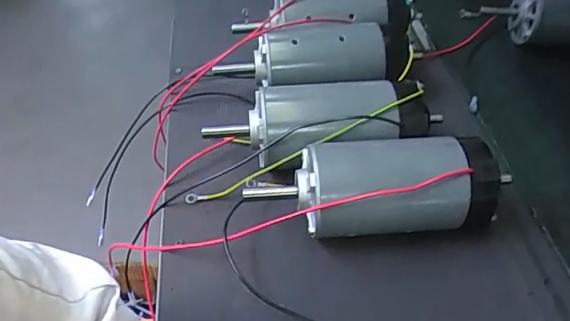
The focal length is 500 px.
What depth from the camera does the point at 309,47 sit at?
0.525 metres

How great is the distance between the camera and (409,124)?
1.498 ft

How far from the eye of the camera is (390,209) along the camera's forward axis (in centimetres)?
40.9

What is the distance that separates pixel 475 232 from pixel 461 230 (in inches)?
0.53

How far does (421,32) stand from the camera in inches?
26.65

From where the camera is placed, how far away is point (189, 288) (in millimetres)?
421

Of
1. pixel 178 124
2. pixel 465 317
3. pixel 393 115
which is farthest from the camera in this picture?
pixel 178 124

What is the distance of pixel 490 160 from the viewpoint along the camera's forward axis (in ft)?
1.345

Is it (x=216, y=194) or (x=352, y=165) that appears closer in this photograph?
(x=352, y=165)

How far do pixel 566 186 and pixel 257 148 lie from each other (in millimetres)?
306

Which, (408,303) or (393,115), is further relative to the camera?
(393,115)

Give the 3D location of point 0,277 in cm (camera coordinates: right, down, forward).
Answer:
(-13.4, 5.5, 23.6)

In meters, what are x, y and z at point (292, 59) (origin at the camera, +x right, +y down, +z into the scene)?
(0.008, -0.107, 0.530)

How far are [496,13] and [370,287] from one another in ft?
1.471

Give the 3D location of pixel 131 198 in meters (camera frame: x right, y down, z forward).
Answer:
(-0.203, 0.050, 0.665)

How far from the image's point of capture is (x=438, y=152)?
415 mm

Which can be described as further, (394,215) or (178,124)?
(178,124)

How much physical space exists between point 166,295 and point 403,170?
225 millimetres

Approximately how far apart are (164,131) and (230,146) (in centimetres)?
12.1

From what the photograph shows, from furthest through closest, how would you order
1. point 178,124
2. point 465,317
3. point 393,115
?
point 178,124 > point 393,115 > point 465,317

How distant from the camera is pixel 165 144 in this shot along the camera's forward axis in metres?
0.612

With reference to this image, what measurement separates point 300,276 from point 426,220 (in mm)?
115

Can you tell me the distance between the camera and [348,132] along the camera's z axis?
445mm
